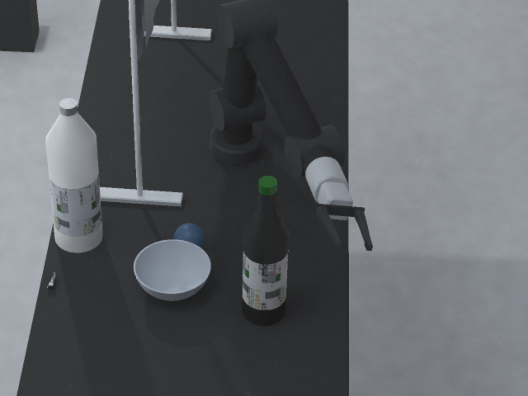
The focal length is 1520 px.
Q1. Determine whether the bottle at x=265, y=260 is located at a distance greater than 1m from the camera.
A. Yes B. No
A1. A

Q2. Straight-line distance, the ball at x=190, y=234 to the bowl at x=172, y=269?
A. 0.07m B. 0.10m
A2. A

Q3. Is the ball at x=190, y=234 more in the foreground than point x=523, y=24?
A. Yes B. No
A3. A

